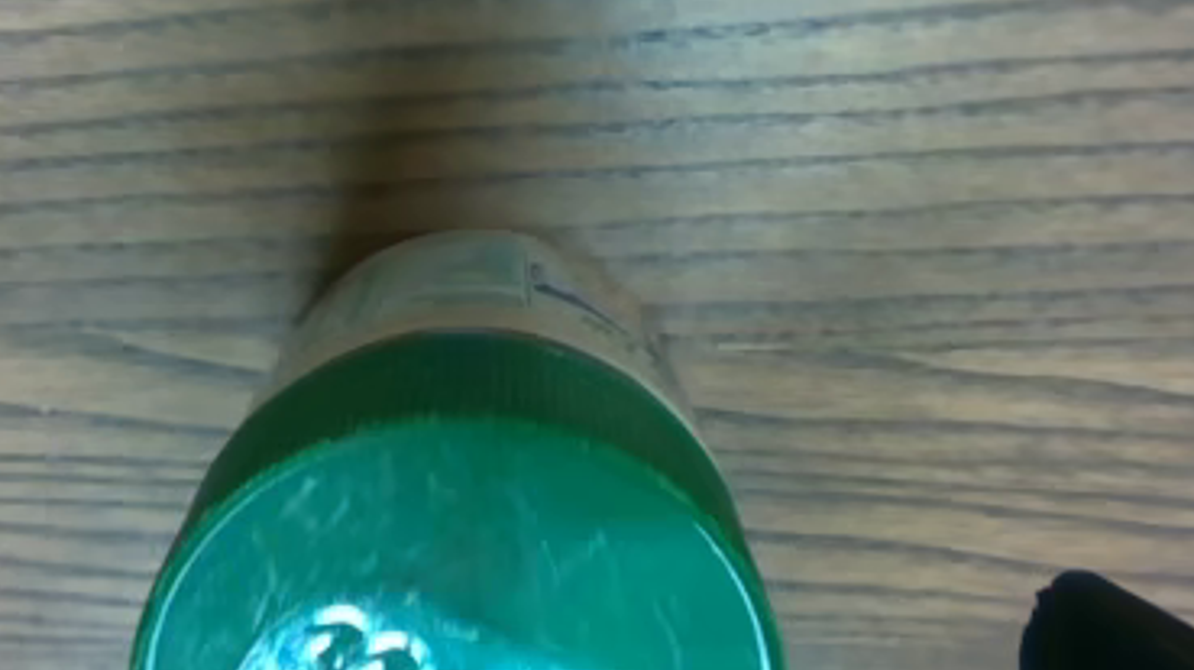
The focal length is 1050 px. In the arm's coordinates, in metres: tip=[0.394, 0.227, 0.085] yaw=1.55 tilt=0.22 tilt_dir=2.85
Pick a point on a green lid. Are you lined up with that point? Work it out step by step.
Green lid: pixel (454, 642)
Where the gripper would land: (523, 606)
Offset right in the picture ≈ -0.007 m
Offset up in the picture ≈ -0.003 m
Picture right, in the arm's axes = (cos(yaw), sin(yaw)) = (cos(1.55), sin(1.55)) = (0.021, 1.000)
Picture up, in the arm's axes = (-sin(yaw), cos(yaw)) = (-1.000, 0.021)
Move = offset right × picture right + offset up × picture up = -0.007 × (0.021, 1.000) + (-0.003) × (-1.000, 0.021) = (0.003, -0.007) m
Target = tip + move = (0.394, 0.227) + (0.003, -0.007) = (0.397, 0.220) m
Length of the move = √(0.003² + (-0.007)²) = 0.008 m
Lined up (within 0.02 m)? 0.008 < 0.02, so yes
